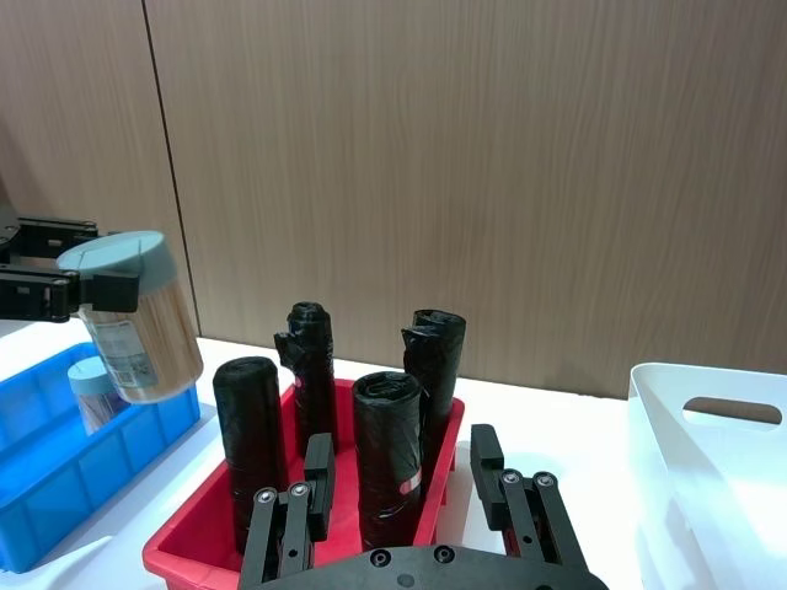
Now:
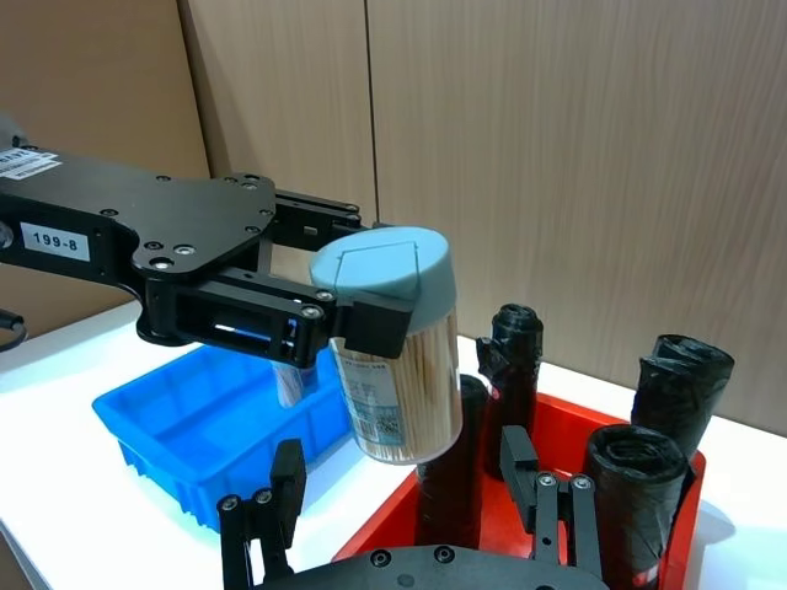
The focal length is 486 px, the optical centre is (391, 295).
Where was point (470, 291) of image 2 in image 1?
[281, 307]
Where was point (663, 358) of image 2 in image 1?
[418, 326]
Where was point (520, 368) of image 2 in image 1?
[315, 354]
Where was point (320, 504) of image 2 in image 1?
[138, 519]
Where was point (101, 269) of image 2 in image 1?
out of view
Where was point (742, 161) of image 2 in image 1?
[469, 179]
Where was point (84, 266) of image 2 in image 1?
out of view
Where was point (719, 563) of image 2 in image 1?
hidden
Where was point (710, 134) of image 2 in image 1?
[445, 160]
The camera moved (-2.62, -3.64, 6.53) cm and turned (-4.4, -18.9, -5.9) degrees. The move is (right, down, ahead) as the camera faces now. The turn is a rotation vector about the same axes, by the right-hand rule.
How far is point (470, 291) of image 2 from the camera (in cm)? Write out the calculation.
Same point in image 1: (281, 307)
Lens distortion: small
Corrected for the turn = (281, 307) rotated by (4.4, 18.9, 5.9) degrees = (444, 267)
Disparity in x = 444 - 470 = -26 px
Pixels from centre = 444 - 391 = 53 px
Depth = (focal length × move right - pixels from centre × move ahead) / disparity = (486 × (-2.62) - 53 × 6.53) / (-26) = (-1273.32 - 346.09) / (-26) = -1619.41 / (-26) = 62.3 cm
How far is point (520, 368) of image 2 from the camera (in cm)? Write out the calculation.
Same point in image 1: (315, 354)
Lens distortion: small
Corrected for the turn = (315, 354) rotated by (4.4, 18.9, 5.9) degrees = (473, 316)
Disparity in y = 316 - 368 = -52 px
Pixels from centre = 316 - 295 = 21 px
Depth = (focal length × move down - pixels from centre × move ahead) / disparity = (486 × (-3.64) - 21 × 6.53) / (-52) = (-1769.04 - 137.13) / (-52) = -1906.17 / (-52) = 36.7 cm
